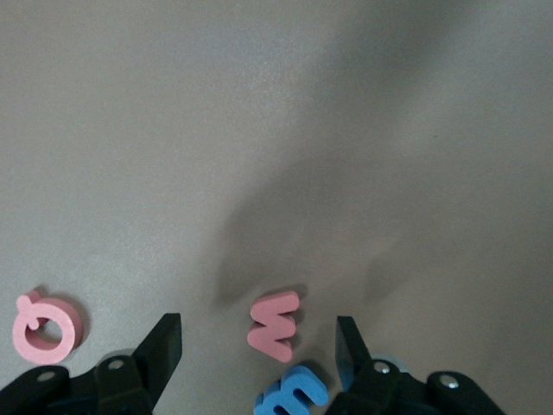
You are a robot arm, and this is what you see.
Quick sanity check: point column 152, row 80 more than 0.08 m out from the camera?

yes

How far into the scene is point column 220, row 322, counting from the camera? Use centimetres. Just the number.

17.7

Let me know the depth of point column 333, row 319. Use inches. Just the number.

7.0

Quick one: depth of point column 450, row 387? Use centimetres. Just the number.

9.8

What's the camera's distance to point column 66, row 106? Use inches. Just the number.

6.5

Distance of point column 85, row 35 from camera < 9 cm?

no

